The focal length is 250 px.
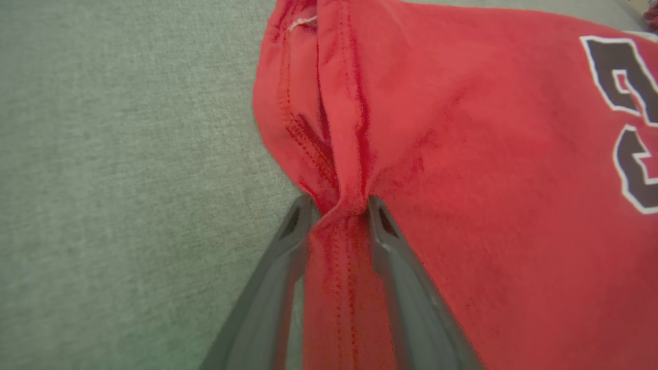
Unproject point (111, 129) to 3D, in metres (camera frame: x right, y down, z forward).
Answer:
(-0.080, -0.025, 0.088)

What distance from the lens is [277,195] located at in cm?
9.7

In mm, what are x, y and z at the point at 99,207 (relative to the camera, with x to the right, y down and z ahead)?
(-76, 4, 79)

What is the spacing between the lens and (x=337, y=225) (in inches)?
3.75

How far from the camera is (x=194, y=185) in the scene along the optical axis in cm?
9.0

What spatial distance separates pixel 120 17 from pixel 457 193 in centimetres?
17.2

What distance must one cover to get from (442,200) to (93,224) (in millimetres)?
129

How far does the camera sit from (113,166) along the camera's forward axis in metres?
0.085

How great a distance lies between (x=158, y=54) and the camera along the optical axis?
0.340 feet

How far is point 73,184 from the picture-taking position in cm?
7.9

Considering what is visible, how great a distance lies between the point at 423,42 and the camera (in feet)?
0.419

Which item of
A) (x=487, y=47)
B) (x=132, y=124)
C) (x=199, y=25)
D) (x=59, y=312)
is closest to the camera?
(x=59, y=312)

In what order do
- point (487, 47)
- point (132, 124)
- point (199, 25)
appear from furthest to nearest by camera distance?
point (487, 47), point (199, 25), point (132, 124)

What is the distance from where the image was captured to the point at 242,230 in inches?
3.51

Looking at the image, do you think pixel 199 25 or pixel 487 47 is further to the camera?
pixel 487 47

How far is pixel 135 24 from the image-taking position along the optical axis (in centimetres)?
10.7

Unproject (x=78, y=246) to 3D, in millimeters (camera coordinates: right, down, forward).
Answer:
(-79, 16, 74)

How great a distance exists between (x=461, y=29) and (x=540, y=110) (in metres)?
0.063

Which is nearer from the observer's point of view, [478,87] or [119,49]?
[119,49]

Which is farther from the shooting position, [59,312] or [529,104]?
[529,104]

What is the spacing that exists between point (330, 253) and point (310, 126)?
2.02 inches

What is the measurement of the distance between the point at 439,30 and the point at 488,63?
3.2cm

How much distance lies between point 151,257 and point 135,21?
10.9cm
